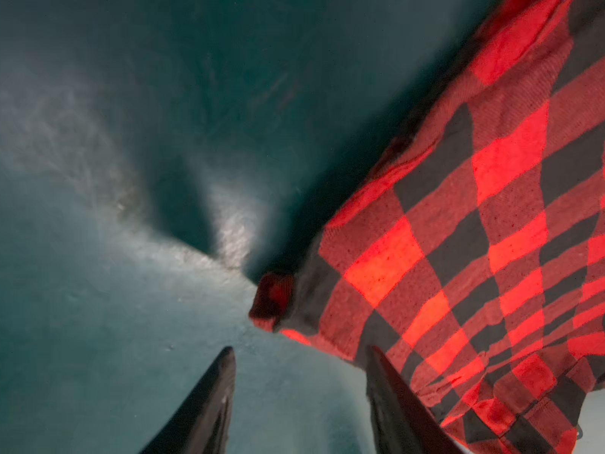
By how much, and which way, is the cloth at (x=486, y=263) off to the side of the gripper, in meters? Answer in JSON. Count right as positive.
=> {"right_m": 0.126}
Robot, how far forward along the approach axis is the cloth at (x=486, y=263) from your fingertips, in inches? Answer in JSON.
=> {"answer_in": 3.0}
